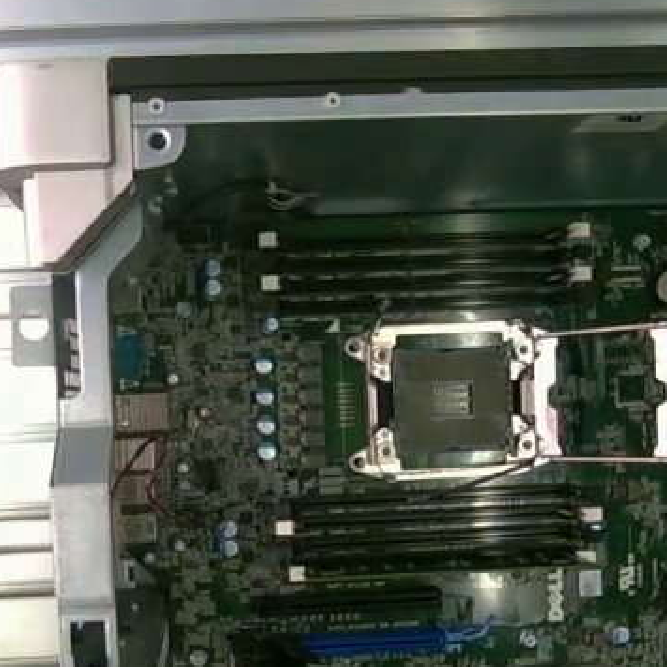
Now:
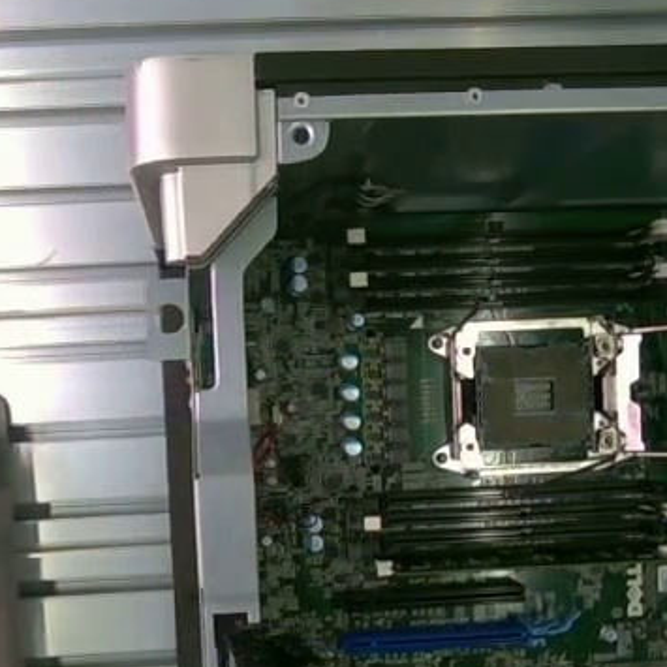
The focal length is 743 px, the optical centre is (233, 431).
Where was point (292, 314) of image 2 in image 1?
[207, 318]
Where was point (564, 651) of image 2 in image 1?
[484, 656]
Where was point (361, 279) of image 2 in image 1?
[273, 282]
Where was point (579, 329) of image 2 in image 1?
[498, 333]
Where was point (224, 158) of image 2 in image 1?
[78, 164]
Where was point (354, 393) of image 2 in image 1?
[268, 397]
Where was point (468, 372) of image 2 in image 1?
[385, 376]
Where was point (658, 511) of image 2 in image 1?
[576, 516]
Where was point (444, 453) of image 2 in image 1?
[361, 458]
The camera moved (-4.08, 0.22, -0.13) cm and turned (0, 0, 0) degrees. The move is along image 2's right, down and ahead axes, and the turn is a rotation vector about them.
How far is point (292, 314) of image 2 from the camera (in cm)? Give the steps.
Same point in image 1: (207, 318)
Lens distortion: small
With the camera's turn undone = (207, 318) rotated by (0, 0, 0) degrees = (207, 318)
Parallax in x = 207 - 292 = -85 px
Pixels from centre = 207 - 233 = -26 px
Depth = (focal length * move right - pixels from centre * move ahead) / parallax = (743 * (-4.08) - (-26) * (-0.13)) / (-85) = (-3031.44 - 3.38) / (-85) = -3034.82 / (-85) = 35.7 cm
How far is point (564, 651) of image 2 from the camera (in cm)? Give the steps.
Same point in image 1: (484, 656)
Lens distortion: small
With the camera's turn undone = (484, 656) rotated by (0, 0, 0) degrees = (484, 656)
Parallax in x = 484 - 564 = -80 px
Pixels from centre = 484 - 233 = 251 px
Depth = (focal length * move right - pixels from centre * move ahead) / parallax = (743 * (-4.08) - 251 * (-0.13)) / (-80) = (-3031.44 - (-32.63)) / (-80) = -2998.81 / (-80) = 37.5 cm
